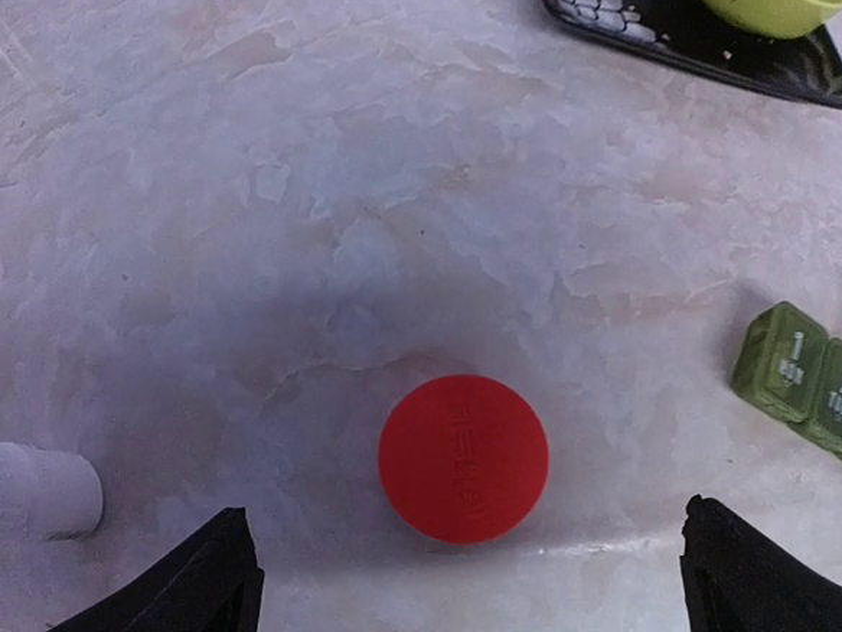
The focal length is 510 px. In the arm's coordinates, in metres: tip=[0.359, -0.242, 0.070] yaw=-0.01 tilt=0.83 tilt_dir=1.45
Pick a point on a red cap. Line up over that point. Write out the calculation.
Red cap: at (463, 450)
Going straight down, the gripper lands at: (451, 520)
Gap right in the image ≈ 0.004 m
Gap up in the image ≈ 0.020 m
Image right, in the arm's axes = (cos(yaw), sin(yaw)) = (cos(-0.01), sin(-0.01)) = (1.000, -0.010)
Image up, in the arm's axes = (-sin(yaw), cos(yaw)) = (0.010, 1.000)
Move = gap right * image right + gap up * image up = 0.004 * (1.000, -0.010) + 0.020 * (0.010, 1.000) = (0.004, 0.020) m
New position = tip + move = (0.359, -0.242) + (0.004, 0.020) = (0.363, -0.222) m
Length of the move = sqrt(0.004^2 + 0.020^2) = 0.02040 m
Lined up already (within 0.02 m)? 0.02040 >= 0.02, so no
